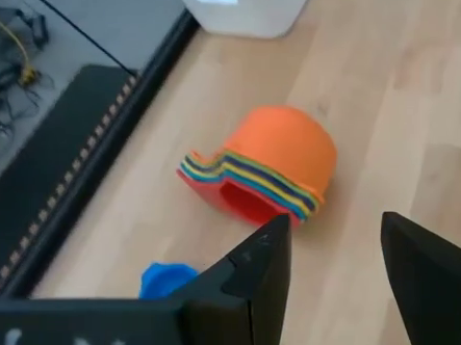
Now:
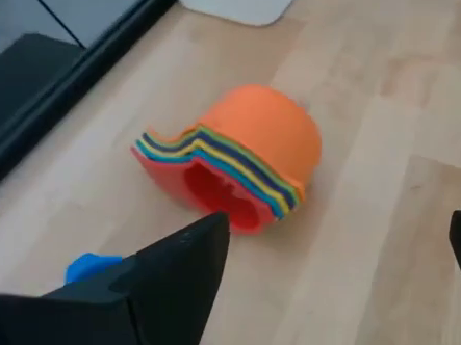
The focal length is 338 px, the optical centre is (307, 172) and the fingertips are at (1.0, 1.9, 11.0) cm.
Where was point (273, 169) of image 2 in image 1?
[292, 180]
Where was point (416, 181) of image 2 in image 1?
[433, 169]
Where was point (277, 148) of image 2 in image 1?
[293, 162]
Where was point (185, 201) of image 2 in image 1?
[227, 213]
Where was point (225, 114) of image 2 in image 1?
[246, 138]
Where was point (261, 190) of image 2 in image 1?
[284, 199]
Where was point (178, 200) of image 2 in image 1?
[221, 212]
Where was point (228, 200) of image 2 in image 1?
[260, 209]
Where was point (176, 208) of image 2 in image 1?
[220, 220]
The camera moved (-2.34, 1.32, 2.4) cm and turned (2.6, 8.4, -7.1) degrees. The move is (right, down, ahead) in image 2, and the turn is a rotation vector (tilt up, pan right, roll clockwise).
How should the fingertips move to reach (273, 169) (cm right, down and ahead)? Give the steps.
Same point in image 1: (292, 180)
Lens distortion: small
Corrected for the turn = (292, 180) rotated by (-2.6, -8.4, 7.1) degrees = (240, 191)
Disparity in x = 240 − 273 = -33 px
Pixels from centre = 240 − 307 = -67 px
Depth = (focal length × move right − pixels from centre × move ahead) / disparity = (338 × (-2.34) − (-67) × 2.4) / (-33) = (-790.92 − (-160.8)) / (-33) = -630.12 / (-33) = 19.1 cm
Right of the camera = (x − centre x) × depth / focal length = (273 − 307) × 19.1 / 338 = -1.9 cm
Down from the camera = (y − centre y) × depth / focal length = (169 − 172) × 19.1 / 338 = -0.2 cm
Offset = (right, down, depth) − fingertips = (-1.9, -0.2, 19.1) − (1.0, 1.9, 11.0) = (-2.9, -2.1, 8.1) cm
Would the fingertips close on that exact spot? no
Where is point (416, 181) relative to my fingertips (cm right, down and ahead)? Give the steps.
Same point in image 1: (433, 169)
Lens distortion: small
Corrected for the turn = (433, 169) rotated by (-2.6, -8.4, 7.1) degrees = (378, 196)
Disparity in x = 378 − 416 = -38 px
Pixels from centre = 378 − 307 = 71 px
Depth = (focal length × move right − pixels from centre × move ahead) / disparity = (338 × (-2.34) − 71 × 2.4) / (-38) = (-790.92 − 170.4) / (-38) = -961.32 / (-38) = 25.3 cm
Right of the camera = (x − centre x) × depth / focal length = (416 − 307) × 25.3 / 338 = 8.2 cm
Down from the camera = (y − centre y) × depth / focal length = (181 − 172) × 25.3 / 338 = 0.7 cm
Offset = (right, down, depth) − fingertips = (8.2, 0.7, 25.3) − (1.0, 1.9, 11.0) = (7.2, -1.2, 14.3) cm
Would the fingertips close on that exact spot? no
